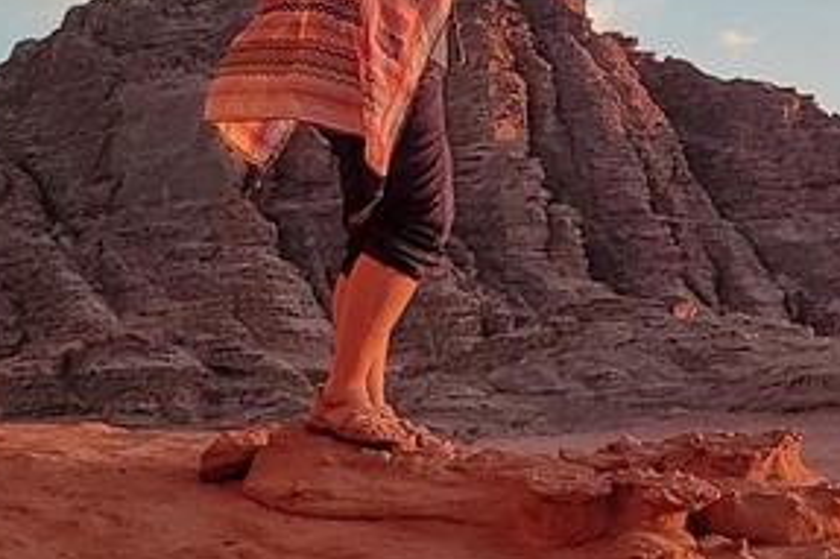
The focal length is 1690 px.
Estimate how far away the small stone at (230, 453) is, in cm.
394.5
